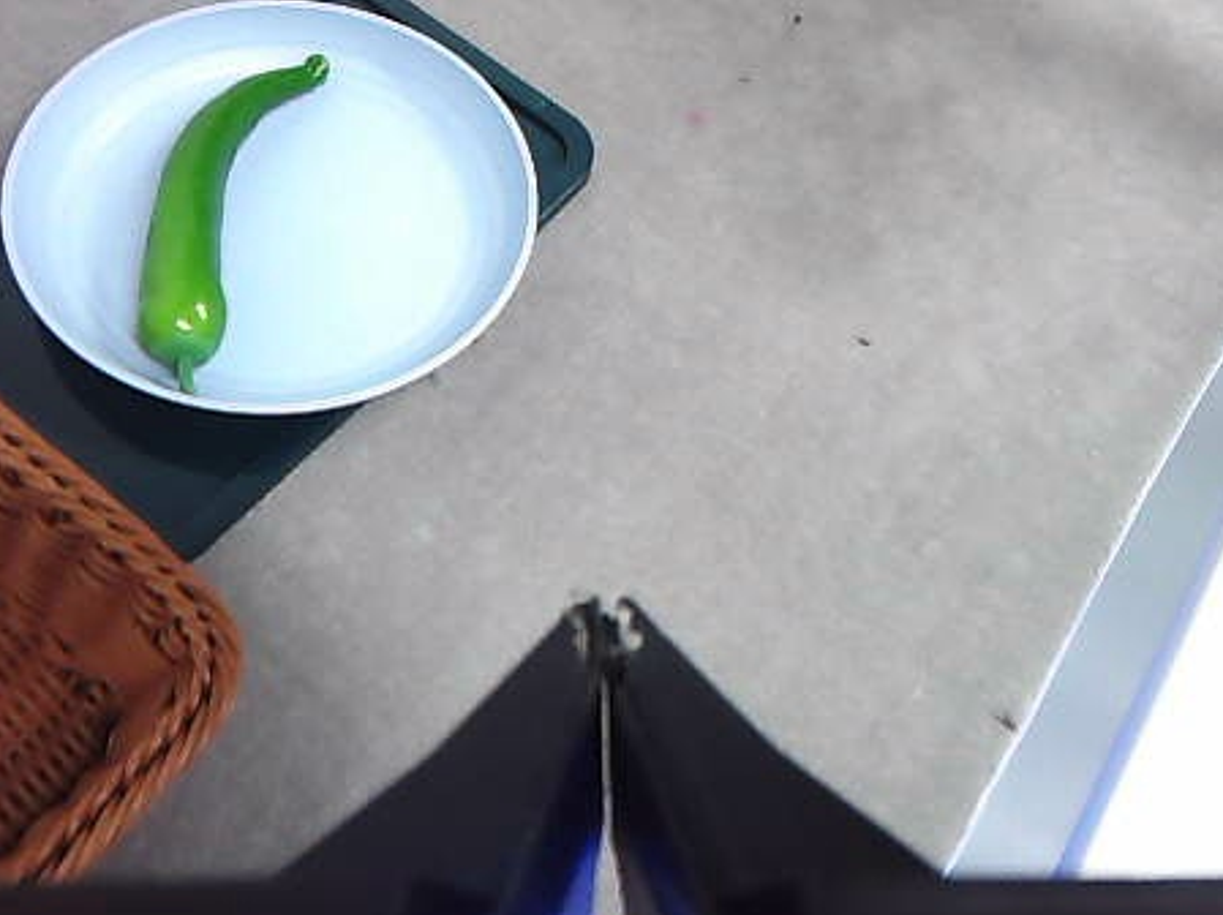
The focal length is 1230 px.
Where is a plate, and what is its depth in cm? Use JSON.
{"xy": [382, 191], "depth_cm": 52.1}
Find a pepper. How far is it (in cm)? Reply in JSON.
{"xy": [183, 309], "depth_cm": 44.5}
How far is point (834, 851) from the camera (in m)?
0.081
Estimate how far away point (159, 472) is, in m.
0.445
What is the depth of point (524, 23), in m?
0.587
